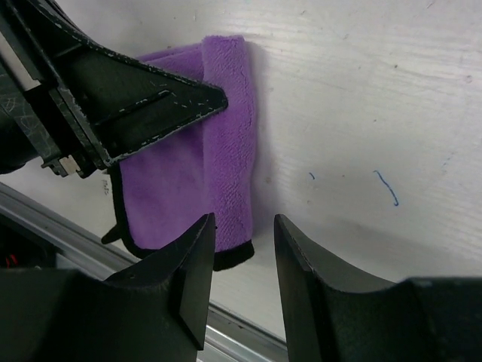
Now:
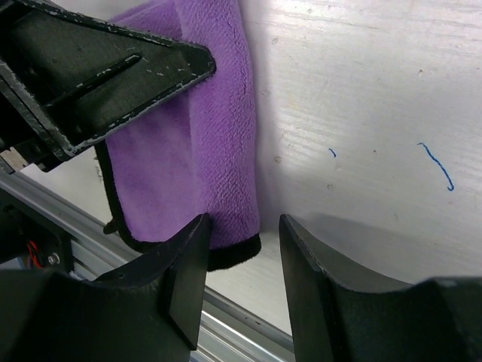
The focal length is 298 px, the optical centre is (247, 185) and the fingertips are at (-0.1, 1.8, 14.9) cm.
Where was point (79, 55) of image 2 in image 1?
[121, 87]
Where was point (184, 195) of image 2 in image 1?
[189, 207]
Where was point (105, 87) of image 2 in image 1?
[140, 112]
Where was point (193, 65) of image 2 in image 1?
[211, 101]
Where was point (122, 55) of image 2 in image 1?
[156, 89]
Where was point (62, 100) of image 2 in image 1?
[106, 121]
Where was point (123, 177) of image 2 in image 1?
[132, 190]
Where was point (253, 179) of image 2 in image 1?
[249, 194]
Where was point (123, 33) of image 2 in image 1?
[159, 73]
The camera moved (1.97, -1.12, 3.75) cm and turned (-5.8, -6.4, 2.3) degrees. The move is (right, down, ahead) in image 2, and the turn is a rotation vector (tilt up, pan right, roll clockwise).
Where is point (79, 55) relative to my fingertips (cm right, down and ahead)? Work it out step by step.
In image 1: (121, 87)
Lens distortion: small
Without the rotation = (121, 87) rotated by (5.8, 6.4, -2.3) degrees = (150, 62)
Disparity in x = 150 - 79 = 71 px
Pixels from centre = 150 - 247 = -97 px
Depth = (focal length * move right - pixels from centre * move ahead) / disparity = (298 * 1.97 - (-97) * 3.75) / 71 = (587.06 - (-363.75)) / 71 = 950.81 / 71 = 13.4 cm
Right of the camera ~ -7.7 cm
Down from the camera ~ -6.0 cm
Offset = (right, down, depth) - fingertips = (-7.7, -6.0, 13.4) - (-0.1, 1.8, 14.9) = (-7.6, -7.8, -1.5) cm
Between the fingers? no
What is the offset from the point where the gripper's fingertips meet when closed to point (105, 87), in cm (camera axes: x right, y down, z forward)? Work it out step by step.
In image 1: (140, 112)
Lens distortion: small
Without the rotation = (140, 112) rotated by (5.8, 6.4, -2.3) degrees = (170, 86)
Disparity in x = 170 - 105 = 65 px
Pixels from centre = 170 - 247 = -77 px
Depth = (focal length * move right - pixels from centre * move ahead) / disparity = (298 * 1.97 - (-77) * 3.75) / 65 = (587.06 - (-288.75)) / 65 = 875.81 / 65 = 13.5 cm
Right of the camera = (x - centre x) * depth / focal length = (105 - 247) * 13.5 / 298 = -6.4 cm
Down from the camera = (y - centre y) * depth / focal length = (87 - 185) * 13.5 / 298 = -4.4 cm
Offset = (right, down, depth) - fingertips = (-6.4, -4.4, 13.5) - (-0.1, 1.8, 14.9) = (-6.3, -6.2, -1.4) cm
Between the fingers? no
